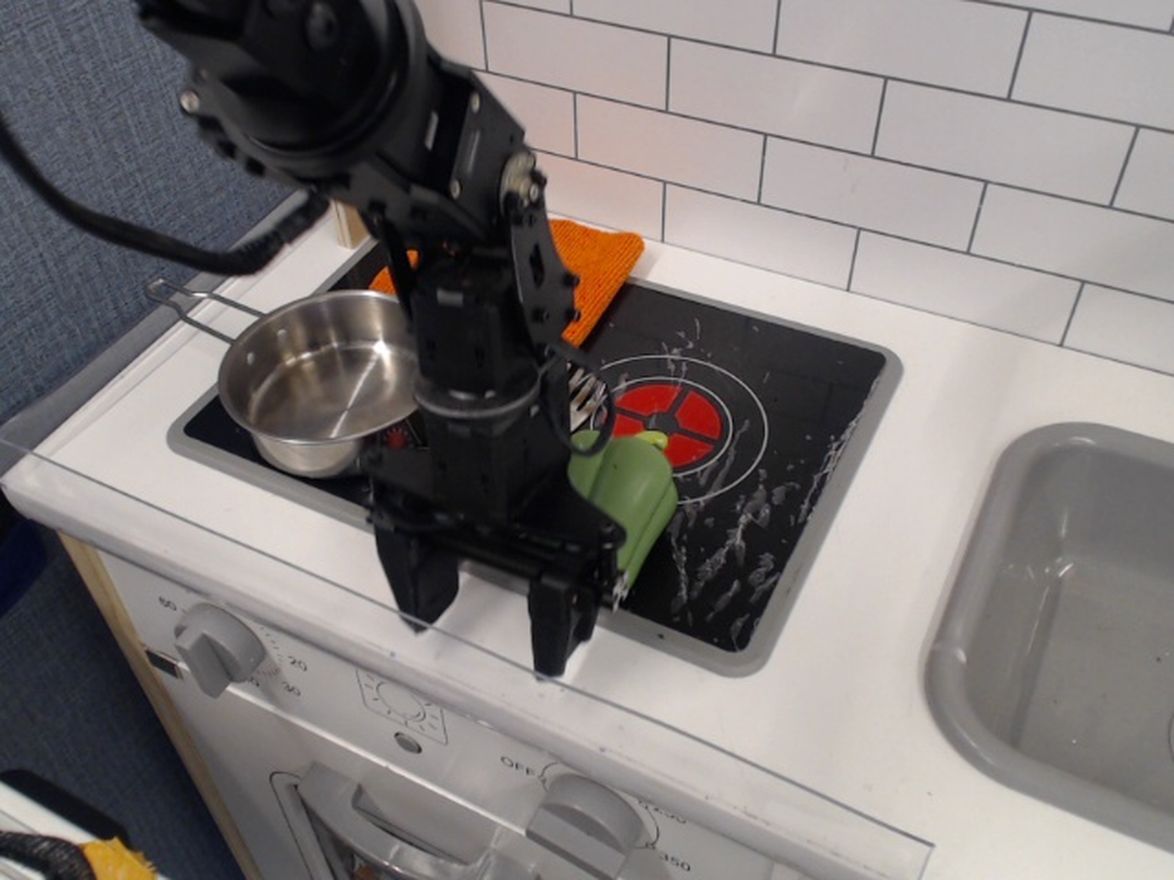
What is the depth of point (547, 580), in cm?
35.6
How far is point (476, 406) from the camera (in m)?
0.329
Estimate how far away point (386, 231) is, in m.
0.317
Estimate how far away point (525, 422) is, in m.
0.353
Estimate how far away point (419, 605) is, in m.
0.403
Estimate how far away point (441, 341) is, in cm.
32.9
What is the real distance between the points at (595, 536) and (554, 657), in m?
0.051
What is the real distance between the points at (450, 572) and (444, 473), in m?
0.070
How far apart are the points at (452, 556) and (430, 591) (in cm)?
1.6
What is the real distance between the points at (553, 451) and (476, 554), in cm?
4.4
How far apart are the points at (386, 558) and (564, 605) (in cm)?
7.3
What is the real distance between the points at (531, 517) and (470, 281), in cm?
8.1
